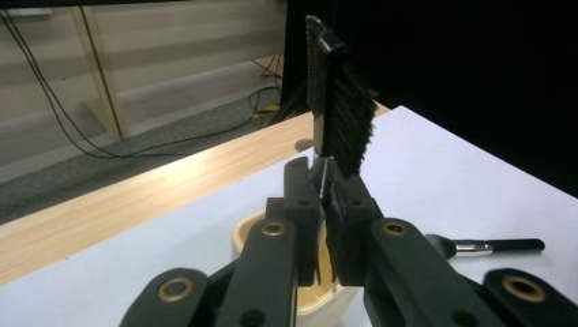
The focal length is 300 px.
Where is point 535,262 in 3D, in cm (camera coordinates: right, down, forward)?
(29.6, 11.9, 35.4)

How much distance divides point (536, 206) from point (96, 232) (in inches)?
23.17

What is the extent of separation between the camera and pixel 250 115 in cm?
175.2

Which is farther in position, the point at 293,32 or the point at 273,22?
the point at 273,22

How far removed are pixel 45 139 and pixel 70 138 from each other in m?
0.086

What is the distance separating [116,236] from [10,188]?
4.004 ft

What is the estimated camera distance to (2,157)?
1.147 m

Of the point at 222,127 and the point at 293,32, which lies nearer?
the point at 293,32

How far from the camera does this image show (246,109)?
179.3 centimetres

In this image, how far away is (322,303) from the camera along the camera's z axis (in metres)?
0.175

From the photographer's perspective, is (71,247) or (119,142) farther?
(119,142)

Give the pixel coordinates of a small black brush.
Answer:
(340, 115)

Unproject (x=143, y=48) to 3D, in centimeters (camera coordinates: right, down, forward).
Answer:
(-61.9, -49.1, 124.9)

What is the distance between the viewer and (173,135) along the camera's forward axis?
151.7cm

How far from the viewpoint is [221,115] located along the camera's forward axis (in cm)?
170.7

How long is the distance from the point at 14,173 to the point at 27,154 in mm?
88

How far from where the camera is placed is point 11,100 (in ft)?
3.354

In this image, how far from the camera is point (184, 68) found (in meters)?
1.435
